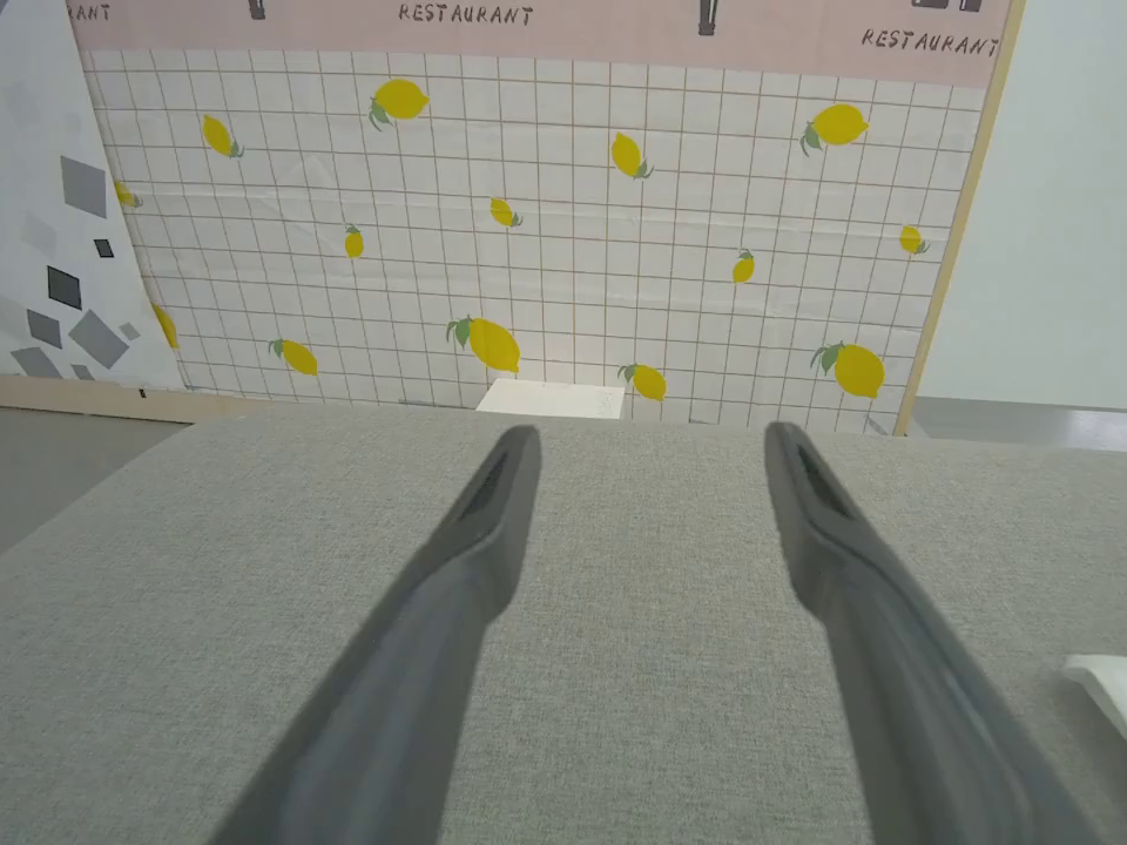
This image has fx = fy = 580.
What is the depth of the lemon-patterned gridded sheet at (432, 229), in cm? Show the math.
Real size ≈ 125.3 cm
Edge pixels: (126, 211), (939, 260)
Size in pixels = sqrt((939 - 126)^2 + (260 - 211)^2) = 814 px
Depth = focal length * real size / size in pixels = 580 * 125.3 / 814 = 89.3 cm
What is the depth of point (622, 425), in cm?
44.4
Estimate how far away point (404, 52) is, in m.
0.761
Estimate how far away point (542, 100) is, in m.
0.781
